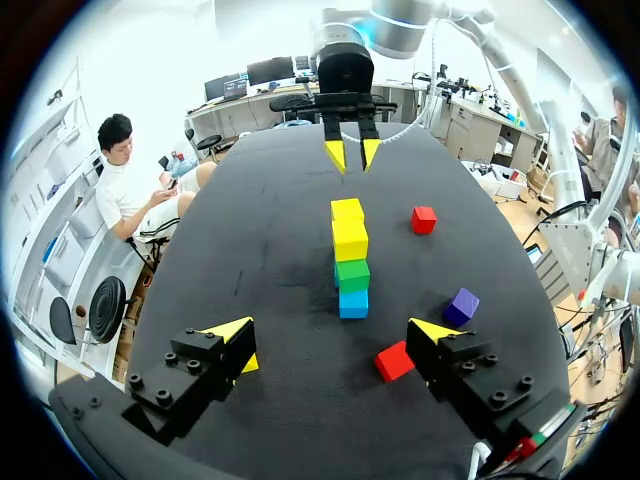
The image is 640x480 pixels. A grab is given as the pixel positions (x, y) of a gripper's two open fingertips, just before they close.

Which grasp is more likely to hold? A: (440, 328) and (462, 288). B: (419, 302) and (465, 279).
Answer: A

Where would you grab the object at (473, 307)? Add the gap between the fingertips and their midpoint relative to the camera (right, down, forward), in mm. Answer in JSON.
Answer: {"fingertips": [[431, 323], [476, 294]], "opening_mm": 83, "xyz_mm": [156, 78, 218]}

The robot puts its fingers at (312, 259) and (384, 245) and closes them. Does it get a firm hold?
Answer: Yes

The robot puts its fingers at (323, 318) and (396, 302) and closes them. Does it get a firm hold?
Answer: No

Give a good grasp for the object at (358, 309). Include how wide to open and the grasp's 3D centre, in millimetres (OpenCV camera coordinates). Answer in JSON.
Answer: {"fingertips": [[324, 256], [374, 251]], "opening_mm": 53, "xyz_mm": [21, 10, 217]}

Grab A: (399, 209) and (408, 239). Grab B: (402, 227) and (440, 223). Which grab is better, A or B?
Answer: B

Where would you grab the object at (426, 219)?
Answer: [[411, 209], [431, 240]]

